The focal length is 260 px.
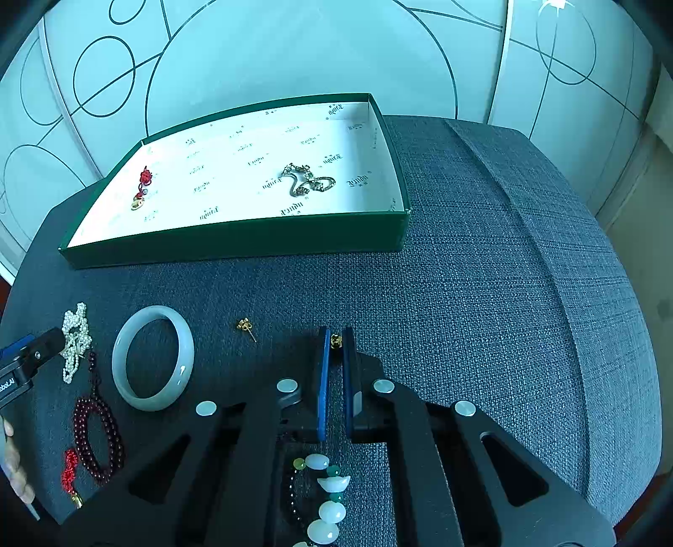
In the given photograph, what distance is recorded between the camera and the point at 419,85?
0.284 meters

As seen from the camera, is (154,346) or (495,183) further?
(495,183)

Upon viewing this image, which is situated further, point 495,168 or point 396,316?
point 495,168

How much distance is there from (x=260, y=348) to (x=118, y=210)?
0.265 m

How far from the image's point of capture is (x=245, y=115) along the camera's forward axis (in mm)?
263

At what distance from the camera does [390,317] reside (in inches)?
5.44

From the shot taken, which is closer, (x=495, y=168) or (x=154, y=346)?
(x=154, y=346)

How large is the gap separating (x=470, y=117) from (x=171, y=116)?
46.9 centimetres

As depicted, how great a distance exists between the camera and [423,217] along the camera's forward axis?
0.586 ft

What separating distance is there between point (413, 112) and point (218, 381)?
15.75 inches

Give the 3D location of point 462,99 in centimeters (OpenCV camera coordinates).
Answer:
(19.3, -26.4, 29.6)

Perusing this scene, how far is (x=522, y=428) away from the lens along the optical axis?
94 millimetres

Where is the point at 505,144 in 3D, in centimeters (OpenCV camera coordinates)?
(21.8, -16.5, 25.1)

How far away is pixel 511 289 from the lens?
0.142 metres

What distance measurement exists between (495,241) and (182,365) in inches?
8.64

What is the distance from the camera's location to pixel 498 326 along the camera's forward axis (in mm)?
129

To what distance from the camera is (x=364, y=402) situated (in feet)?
0.244

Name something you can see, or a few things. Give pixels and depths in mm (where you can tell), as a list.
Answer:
- green box [236,240]: 150 mm
- pale jade bangle [185,358]
- red knot charm [144,181]: 238 mm
- crystal bracelet [309,181]
- small gold earring [335,340]
- red tassel [70,469]
